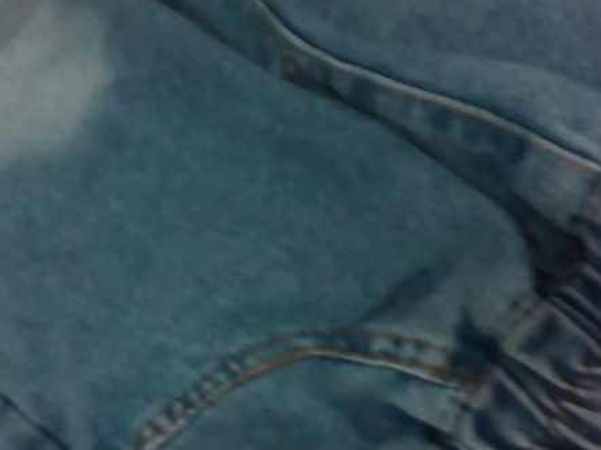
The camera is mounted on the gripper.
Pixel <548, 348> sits 21.7 centimetres from the camera.
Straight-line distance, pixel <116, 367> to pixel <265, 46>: 12.5 centimetres.
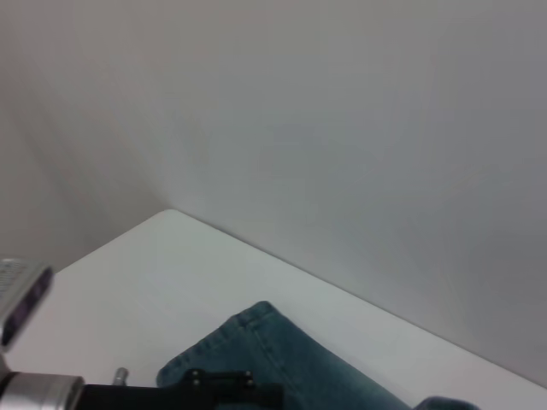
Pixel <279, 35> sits 45.2 centimetres from the camera.
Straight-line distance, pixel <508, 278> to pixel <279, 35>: 27.6 centimetres.
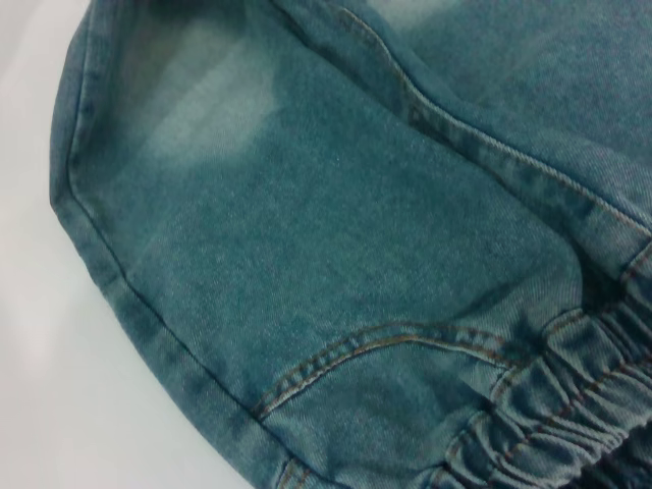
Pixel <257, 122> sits 32.9 centimetres from the camera.
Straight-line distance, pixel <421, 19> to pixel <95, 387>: 24.2 centimetres.
